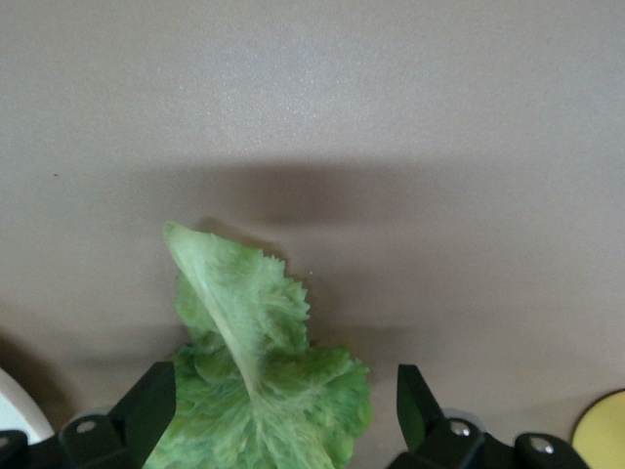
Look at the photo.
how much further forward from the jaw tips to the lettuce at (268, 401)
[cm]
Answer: About 0.9 centimetres
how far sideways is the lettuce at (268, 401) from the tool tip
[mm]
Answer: Left by 11 millimetres
